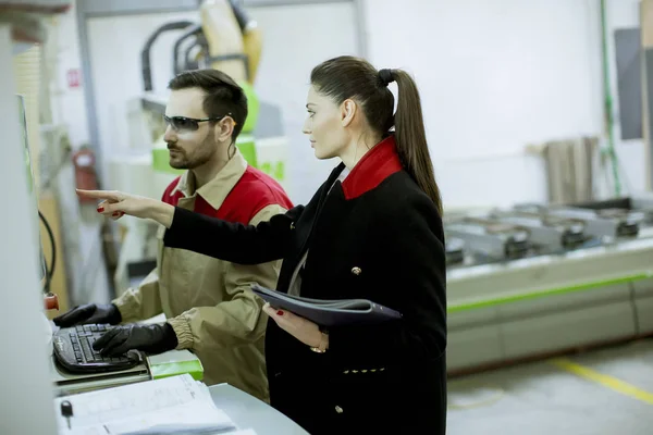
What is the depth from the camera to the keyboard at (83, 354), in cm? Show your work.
Edge pixels: (54, 360), (141, 353)
True size across the line of sight ≈ 21.7 cm
Size in pixels = sqrt((141 - 54)^2 + (360 - 353)^2) = 87 px
Focal length ≈ 750 px
Depth = focal length * true size / size in pixels = 750 * 21.7 / 87 = 187.1 cm
